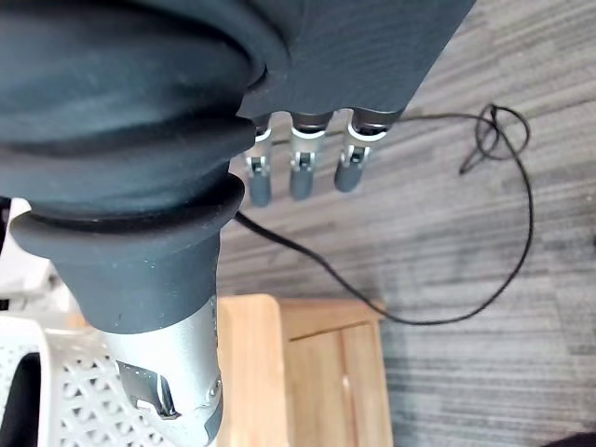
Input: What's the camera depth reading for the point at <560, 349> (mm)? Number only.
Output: 429
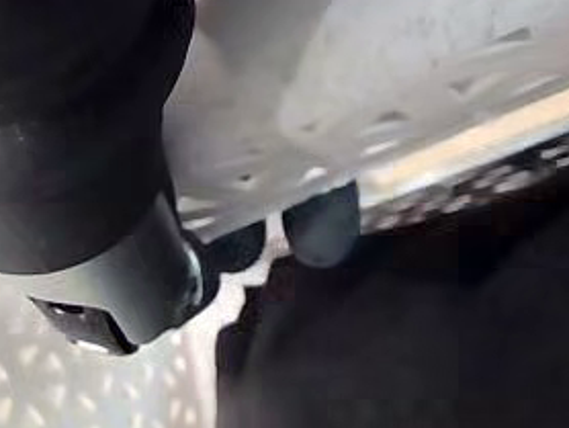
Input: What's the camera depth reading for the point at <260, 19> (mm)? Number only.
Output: 83
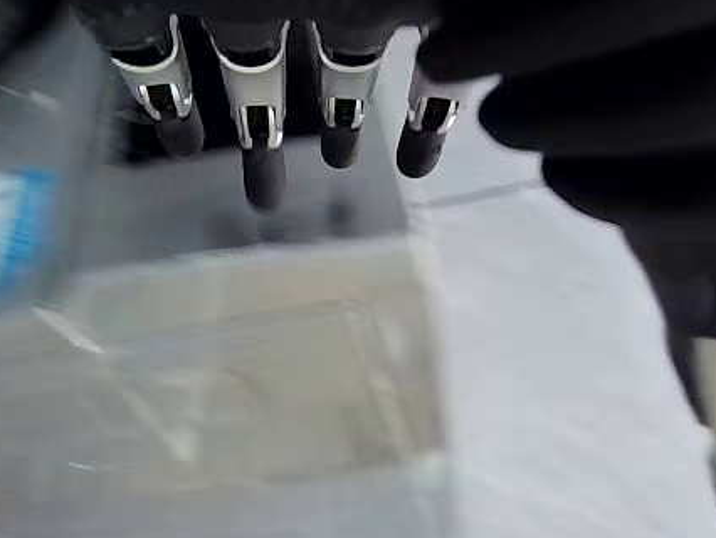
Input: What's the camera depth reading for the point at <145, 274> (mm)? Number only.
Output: 158
